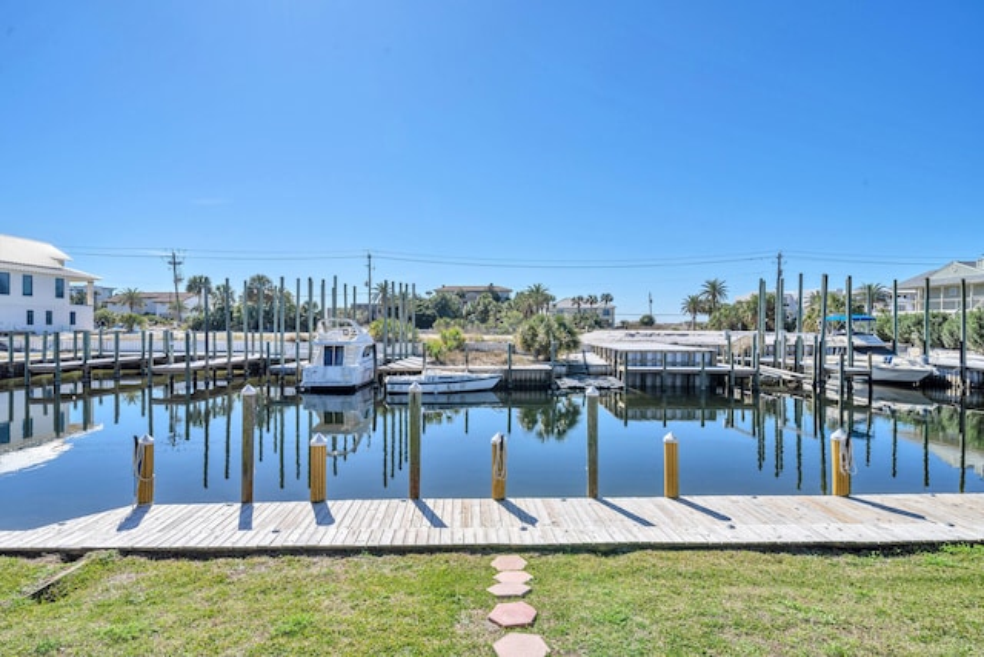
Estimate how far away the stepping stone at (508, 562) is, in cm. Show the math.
Opposite edges: (490, 563), (526, 562)
Physical span ≈ 40.9 cm
Span in the image = √((526 − 490)² + (563 − 562)²) = 36 px
Focal length ≈ 590 px
Depth = focal length × physical span ÷ span in the image = 590 × 40.9 ÷ 36 = 670.3 cm
